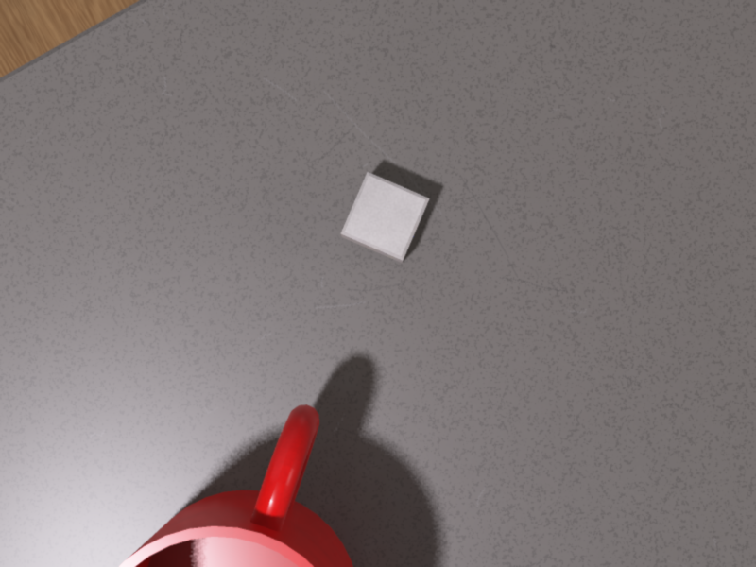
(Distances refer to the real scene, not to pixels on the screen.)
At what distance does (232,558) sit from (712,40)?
0.826 ft

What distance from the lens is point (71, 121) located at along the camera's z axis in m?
0.597

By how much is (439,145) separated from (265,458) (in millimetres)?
128

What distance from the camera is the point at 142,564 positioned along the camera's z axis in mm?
559

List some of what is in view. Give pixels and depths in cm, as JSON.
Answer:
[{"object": "mug", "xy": [260, 526], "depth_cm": 49.7}]

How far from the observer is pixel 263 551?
58.9 centimetres

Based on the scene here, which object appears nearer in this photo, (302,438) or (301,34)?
(302,438)

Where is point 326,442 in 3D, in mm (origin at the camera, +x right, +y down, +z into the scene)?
(-18, 57, 594)

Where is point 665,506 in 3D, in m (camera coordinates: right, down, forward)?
(0.102, 0.079, 0.594)

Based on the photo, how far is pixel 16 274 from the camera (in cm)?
59.6

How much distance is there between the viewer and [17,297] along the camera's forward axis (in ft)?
1.954

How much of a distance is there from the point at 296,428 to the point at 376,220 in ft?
0.311

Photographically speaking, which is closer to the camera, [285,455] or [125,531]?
[285,455]

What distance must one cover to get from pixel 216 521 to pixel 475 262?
0.497 feet

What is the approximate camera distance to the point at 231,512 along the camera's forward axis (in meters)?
0.520

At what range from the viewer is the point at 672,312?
1.954 feet

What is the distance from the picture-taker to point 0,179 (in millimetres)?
597
